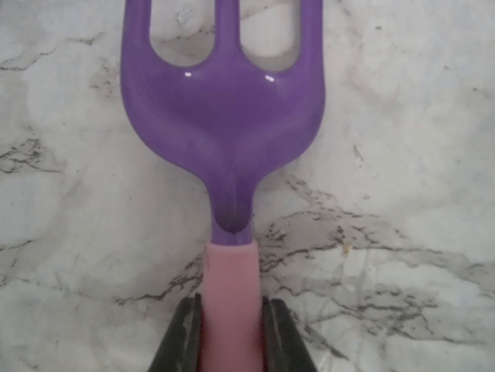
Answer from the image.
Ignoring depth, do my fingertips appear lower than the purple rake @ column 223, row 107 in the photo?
Yes.
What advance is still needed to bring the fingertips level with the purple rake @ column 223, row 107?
Roughly 0.037m.
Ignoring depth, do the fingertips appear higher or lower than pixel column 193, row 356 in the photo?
Higher.
